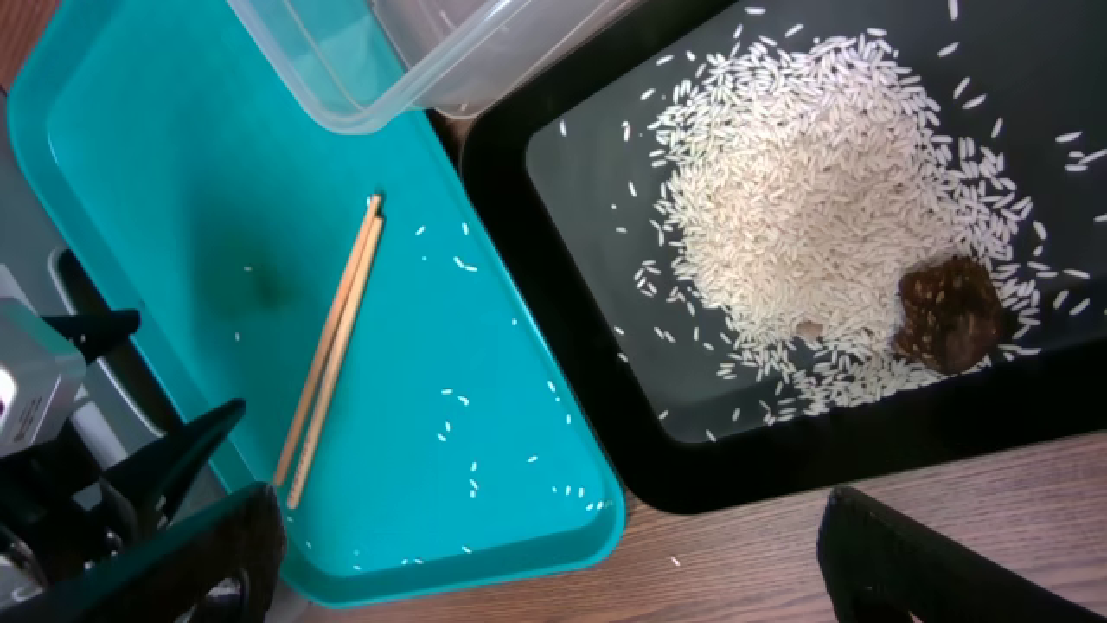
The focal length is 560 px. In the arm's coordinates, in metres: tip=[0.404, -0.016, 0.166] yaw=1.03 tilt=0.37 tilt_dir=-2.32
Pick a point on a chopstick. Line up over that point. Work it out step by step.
Chopstick: pixel (374, 201)
Spot straight below the gripper: (689, 265)
Offset right in the image: about -0.162 m
Offset up in the image: about 0.018 m
Image right, in the arm's axes = (cos(yaw), sin(yaw)) = (cos(1.03), sin(1.03)) = (0.515, 0.857)
Image up, in the arm's axes = (-sin(yaw), cos(yaw)) = (-0.857, 0.515)
Move = offset right * image right + offset up * image up = -0.162 * (0.515, 0.857) + 0.018 * (-0.857, 0.515) = (-0.099, -0.130) m
Goal = tip + move = (0.404, -0.016) + (-0.099, -0.130) = (0.305, -0.146) m
Length of the move = sqrt((-0.099)^2 + (-0.130)^2) = 0.163 m
Lined up to begin with (within 0.02 m)? 0.163 >= 0.02, so no
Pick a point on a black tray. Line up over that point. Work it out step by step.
Black tray: pixel (1016, 405)
Spot straight below the gripper: (689, 265)
Offset right in the image: about 0.125 m
Offset up in the image: about -0.039 m
Image right, in the arm's axes = (cos(yaw), sin(yaw)) = (cos(1.03), sin(1.03)) = (0.515, 0.857)
Image up, in the arm's axes = (-sin(yaw), cos(yaw)) = (-0.857, 0.515)
Move = offset right * image right + offset up * image up = 0.125 * (0.515, 0.857) + (-0.039) * (-0.857, 0.515) = (0.098, 0.087) m
Goal = tip + move = (0.404, -0.016) + (0.098, 0.087) = (0.502, 0.071) m
Length of the move = sqrt(0.098^2 + 0.087^2) = 0.131 m
Lined up to begin with (within 0.02 m)? 0.131 >= 0.02, so no
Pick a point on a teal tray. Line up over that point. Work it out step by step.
Teal tray: pixel (194, 182)
Spot straight below the gripper: (689, 265)
Offset right in the image: about -0.299 m
Offset up in the image: about 0.021 m
Image right, in the arm's axes = (cos(yaw), sin(yaw)) = (cos(1.03), sin(1.03)) = (0.515, 0.857)
Image up, in the arm's axes = (-sin(yaw), cos(yaw)) = (-0.857, 0.515)
Move = offset right * image right + offset up * image up = -0.299 * (0.515, 0.857) + 0.021 * (-0.857, 0.515) = (-0.172, -0.245) m
Goal = tip + move = (0.404, -0.016) + (-0.172, -0.245) = (0.232, -0.261) m
Length of the move = sqrt((-0.172)^2 + (-0.245)^2) = 0.299 m
Lined up to begin with (within 0.02 m)? 0.299 >= 0.02, so no
